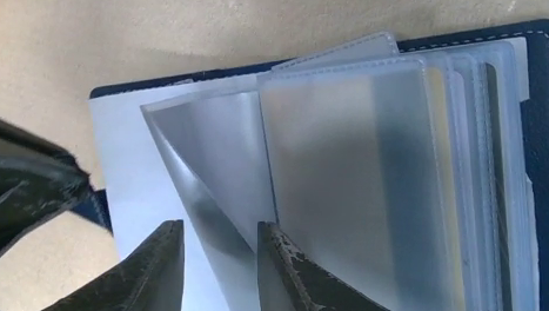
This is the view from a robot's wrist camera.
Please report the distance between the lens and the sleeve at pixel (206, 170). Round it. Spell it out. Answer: Seventeen centimetres.
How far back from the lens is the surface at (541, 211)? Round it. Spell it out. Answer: Fourteen centimetres.
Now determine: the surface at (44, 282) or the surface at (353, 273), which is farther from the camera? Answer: The surface at (44, 282).
